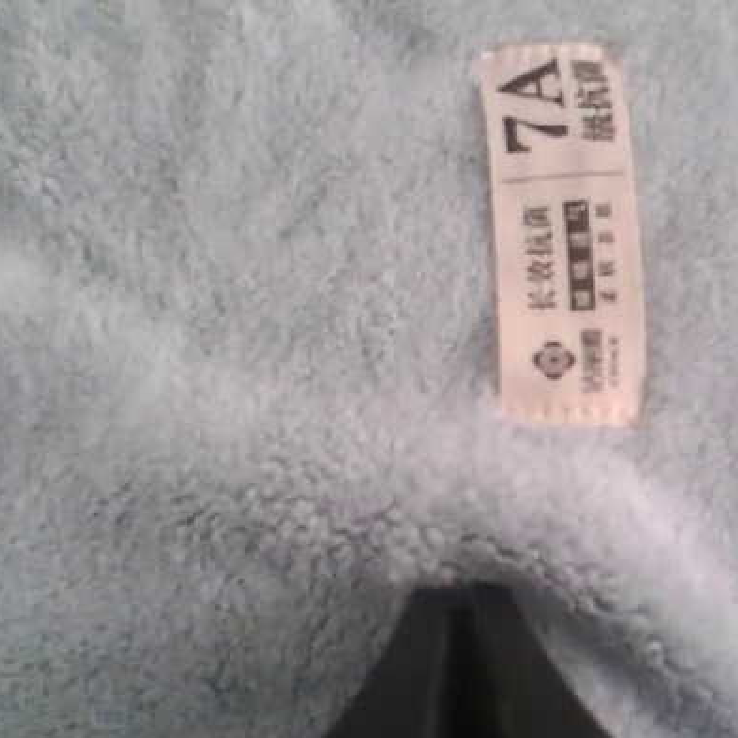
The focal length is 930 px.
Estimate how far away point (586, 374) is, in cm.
11.6
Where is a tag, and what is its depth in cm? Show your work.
Location: (561, 231)
Edge pixels: (492, 240), (639, 230)
Size in the image = √((639 − 492)² + (240 − 230)²) = 147 px
Real size ≈ 1.9 cm
Depth = focal length × real size / size in the image = 930 × 1.9 / 147 = 12.0 cm
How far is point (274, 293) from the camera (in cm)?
11.9
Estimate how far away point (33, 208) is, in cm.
12.1
